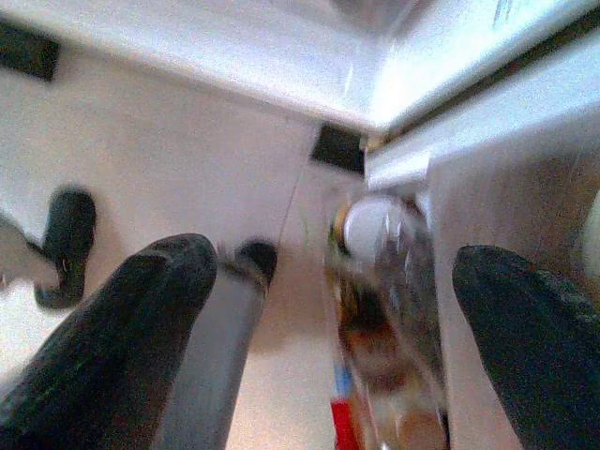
What is the range offset of the surface at (20, 341) behind the surface at (106, 307)?
Options: 546 millimetres | 1195 millimetres | 250 millimetres
546 millimetres
which one closer to camera, the surface at (293, 159) or the surface at (505, 55)?
Options: the surface at (293, 159) | the surface at (505, 55)
the surface at (505, 55)
Tell me how far it is between the surface at (293, 159) and the surface at (505, 55).
Options: 209 millimetres | 297 millimetres | 421 millimetres
421 millimetres
Need depth of the surface at (134, 226) from the camera.
Options: 273 millimetres | 416 millimetres | 633 millimetres
633 millimetres
